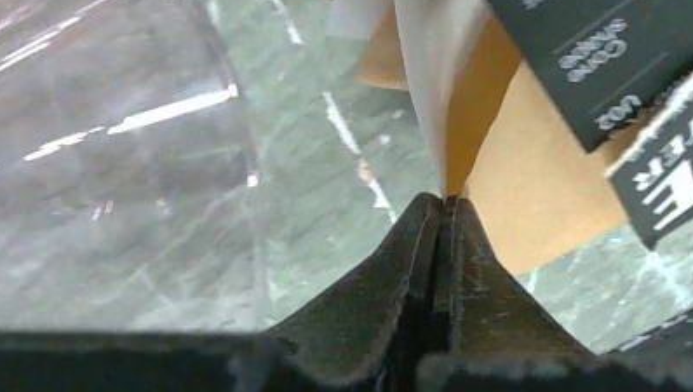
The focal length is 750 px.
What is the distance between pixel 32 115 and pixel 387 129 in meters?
0.083

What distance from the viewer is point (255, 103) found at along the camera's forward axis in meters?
0.185

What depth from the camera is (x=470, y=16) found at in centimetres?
11.7

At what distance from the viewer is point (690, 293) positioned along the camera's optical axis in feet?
1.091

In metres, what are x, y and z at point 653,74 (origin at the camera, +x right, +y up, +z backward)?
(0.056, 0.022, -0.129)

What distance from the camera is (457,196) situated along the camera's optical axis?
0.457ft

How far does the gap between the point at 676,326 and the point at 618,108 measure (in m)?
0.258

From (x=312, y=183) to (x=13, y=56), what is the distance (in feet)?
0.262

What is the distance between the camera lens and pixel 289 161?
0.202m

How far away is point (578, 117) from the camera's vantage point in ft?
0.427

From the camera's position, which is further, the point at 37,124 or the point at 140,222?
the point at 140,222

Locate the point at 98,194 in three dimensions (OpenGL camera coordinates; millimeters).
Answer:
(-58, 1, -192)

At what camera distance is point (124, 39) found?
16.3cm

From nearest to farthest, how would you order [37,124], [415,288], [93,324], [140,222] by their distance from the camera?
1. [415,288]
2. [37,124]
3. [140,222]
4. [93,324]

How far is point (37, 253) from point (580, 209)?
0.132 m

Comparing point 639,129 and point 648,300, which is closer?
point 639,129

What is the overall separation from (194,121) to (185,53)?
0.064 feet

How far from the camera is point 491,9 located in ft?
0.367

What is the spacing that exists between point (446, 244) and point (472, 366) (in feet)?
0.259

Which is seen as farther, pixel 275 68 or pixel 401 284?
pixel 275 68

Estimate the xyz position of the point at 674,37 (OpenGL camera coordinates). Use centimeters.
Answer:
(5.8, 2.8, -12.4)

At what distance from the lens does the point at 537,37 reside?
11.6cm

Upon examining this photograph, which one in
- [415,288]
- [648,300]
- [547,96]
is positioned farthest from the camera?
[648,300]
